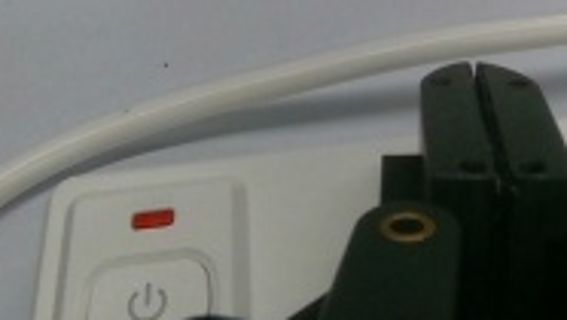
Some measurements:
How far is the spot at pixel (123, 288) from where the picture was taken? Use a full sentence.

The camera is separated from the spot at pixel (123, 288) by 112 mm.

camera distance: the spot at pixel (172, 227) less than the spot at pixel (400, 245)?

no

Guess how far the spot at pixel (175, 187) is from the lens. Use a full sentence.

The camera depth at the spot at pixel (175, 187) is 119 mm.

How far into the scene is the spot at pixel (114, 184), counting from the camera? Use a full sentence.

Judging by eye, the spot at pixel (114, 184) is 121 mm from the camera.

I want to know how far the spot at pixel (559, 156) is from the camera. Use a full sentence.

Seen from the camera, the spot at pixel (559, 156) lies at a depth of 76 mm.

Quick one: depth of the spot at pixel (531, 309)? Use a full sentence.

The estimated depth of the spot at pixel (531, 309) from the camera is 77 mm.

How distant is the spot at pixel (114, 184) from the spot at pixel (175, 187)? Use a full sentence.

The actual distance between the spot at pixel (175, 187) and the spot at pixel (114, 184) is close to 11 mm.

